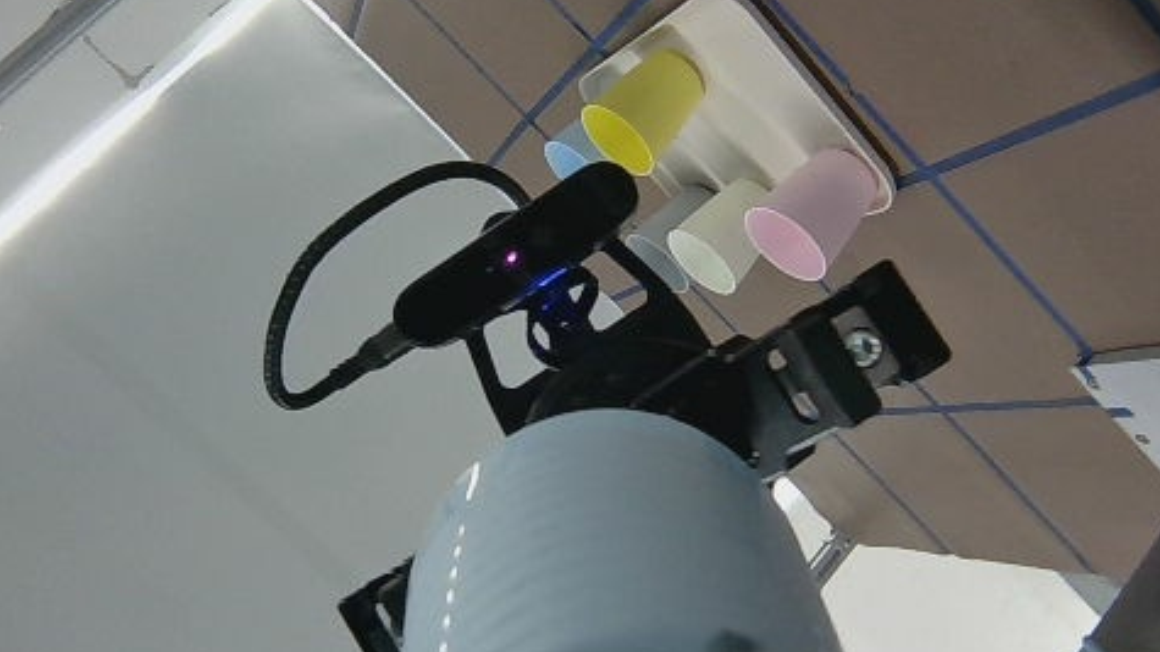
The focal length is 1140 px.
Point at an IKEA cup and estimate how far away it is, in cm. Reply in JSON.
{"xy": [638, 115], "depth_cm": 91.8}
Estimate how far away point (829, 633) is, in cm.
16.4
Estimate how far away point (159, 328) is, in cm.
240.7
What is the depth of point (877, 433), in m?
1.252
